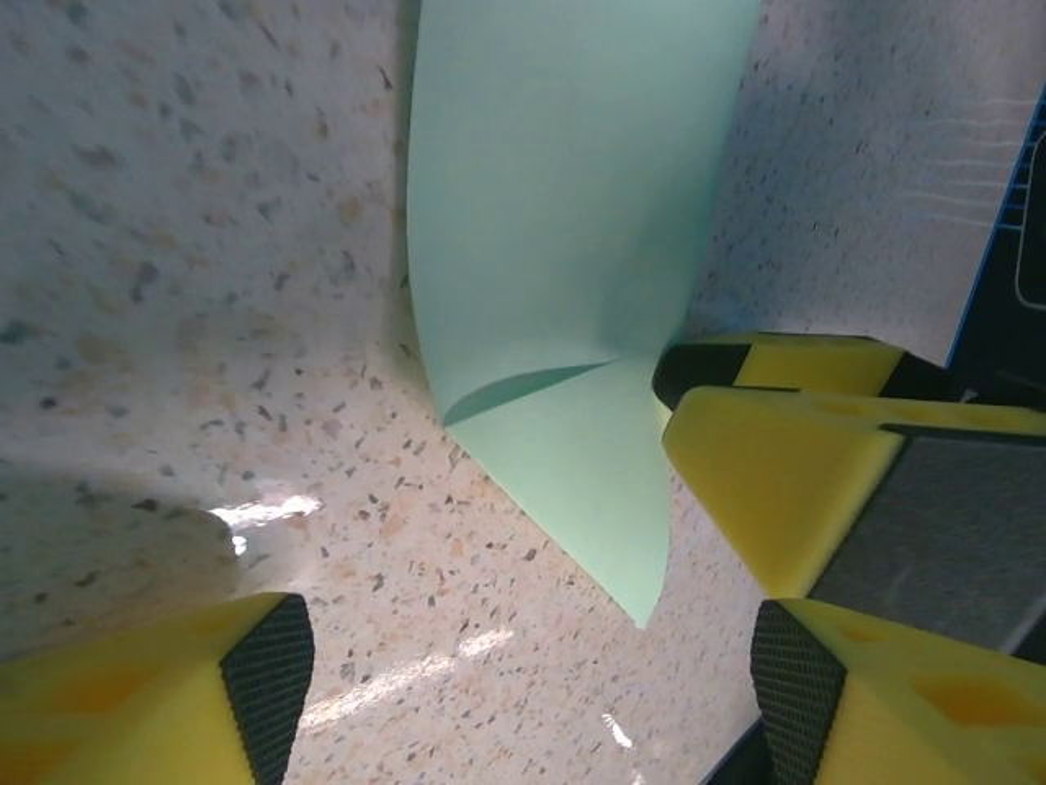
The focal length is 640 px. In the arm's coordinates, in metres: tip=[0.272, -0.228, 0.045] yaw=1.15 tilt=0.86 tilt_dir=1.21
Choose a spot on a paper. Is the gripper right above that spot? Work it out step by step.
Paper: at (572, 118)
Spot straight below the gripper: (381, 527)
Gap right in the picture ≈ 0.051 m
Gap up in the picture ≈ 0.067 m
Picture right, in the arm's axes = (cos(yaw), sin(yaw)) = (cos(1.15), sin(1.15)) = (0.408, 0.913)
Picture up, in the arm's axes = (-sin(yaw), cos(yaw)) = (-0.913, 0.408)
Move = gap right × picture right + gap up × picture up = 0.051 × (0.408, 0.913) + 0.067 × (-0.913, 0.408) = (-0.040, 0.074) m
New position = tip + move = (0.272, -0.228) + (-0.040, 0.074) = (0.232, -0.154) m
Distance to move = √((-0.040)² + 0.074²) = 0.084 m
Lined up (within 0.02 m)? 0.084 ≥ 0.02, so no
